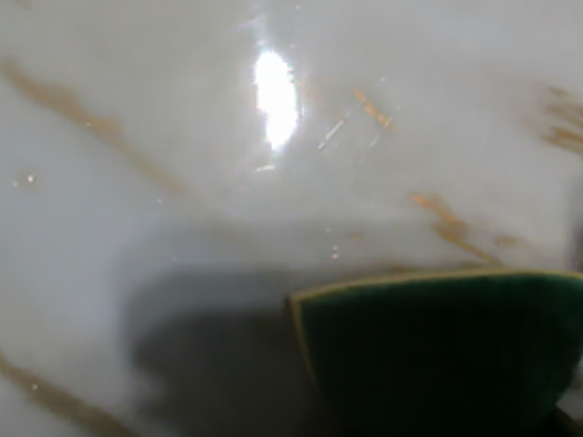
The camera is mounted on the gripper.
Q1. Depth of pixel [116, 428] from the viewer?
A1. roughly 0.214 meters

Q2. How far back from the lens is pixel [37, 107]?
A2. roughly 0.210 meters

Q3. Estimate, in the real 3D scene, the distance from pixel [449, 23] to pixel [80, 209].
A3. roughly 0.103 meters

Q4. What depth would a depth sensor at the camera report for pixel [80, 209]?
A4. roughly 0.211 meters

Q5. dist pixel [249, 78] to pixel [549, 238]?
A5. roughly 0.087 meters

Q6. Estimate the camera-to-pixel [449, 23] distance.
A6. roughly 0.216 meters

